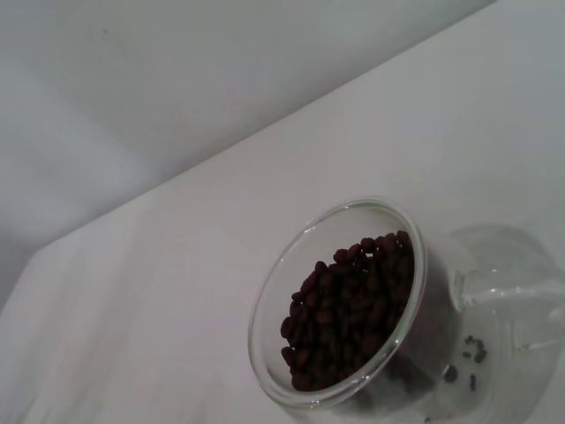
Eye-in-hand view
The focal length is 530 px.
Looking at the surface at 229,274 and the surface at 43,79, the one further back is the surface at 43,79.
Measured from the camera, the surface at 154,237 is 0.536 m away.
Relative to the camera, the surface at 43,270 sits at a depth of 0.745 m.
The z-distance from the camera to the surface at 86,147 is 0.587 m.
In camera coordinates, the surface at 57,267 has a depth of 0.706 m.
The camera depth at the surface at 387,126 is 0.358 m.
